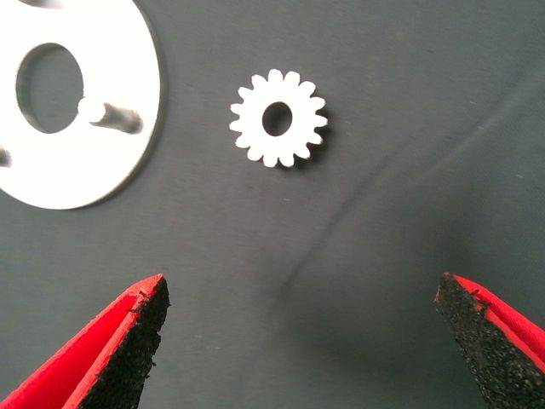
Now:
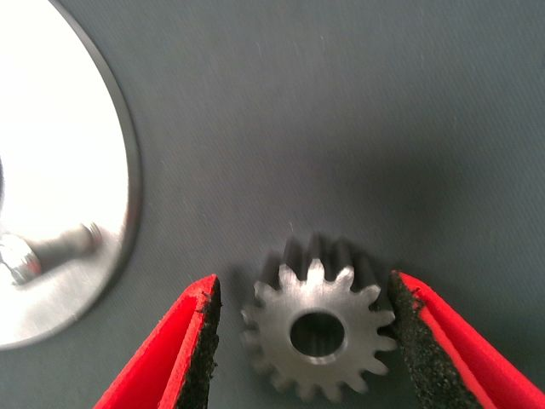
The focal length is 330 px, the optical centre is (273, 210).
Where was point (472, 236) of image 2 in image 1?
[369, 86]
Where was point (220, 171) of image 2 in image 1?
[211, 70]
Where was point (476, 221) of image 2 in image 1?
[370, 76]
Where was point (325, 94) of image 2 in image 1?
[268, 13]
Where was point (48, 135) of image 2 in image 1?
[114, 58]
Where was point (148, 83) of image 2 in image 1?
[169, 24]
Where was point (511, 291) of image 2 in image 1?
[403, 120]
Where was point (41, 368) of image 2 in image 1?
[103, 227]
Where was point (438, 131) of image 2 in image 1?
[336, 23]
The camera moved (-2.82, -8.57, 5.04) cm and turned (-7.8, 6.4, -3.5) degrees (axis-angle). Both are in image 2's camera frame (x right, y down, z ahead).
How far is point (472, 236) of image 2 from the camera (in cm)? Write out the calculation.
In image 1: (369, 86)
Lens distortion: small
Without the rotation = (369, 86) rotated by (7.8, -6.4, 3.5) degrees = (344, 41)
Disparity in y = 41 - 236 = -195 px
Pixels from centre = 41 - 210 = -169 px
Depth = (focal length * move down - pixels from centre * move ahead) / disparity = (330 * (-8.57) - (-169) * 5.04) / (-195) = (-2828.1 - (-851.76)) / (-195) = -1976.34 / (-195) = 10.1 cm
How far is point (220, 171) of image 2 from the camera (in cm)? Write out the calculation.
In image 1: (211, 70)
Lens distortion: small
Without the rotation = (211, 70) rotated by (7.8, -6.4, 3.5) degrees = (177, 3)
Disparity in y = 3 - 171 = -168 px
Pixels from centre = 3 - 210 = -207 px
Depth = (focal length * move down - pixels from centre * move ahead) / disparity = (330 * (-8.57) - (-207) * 5.04) / (-168) = (-2828.1 - (-1043.28)) / (-168) = -1784.82 / (-168) = 10.6 cm
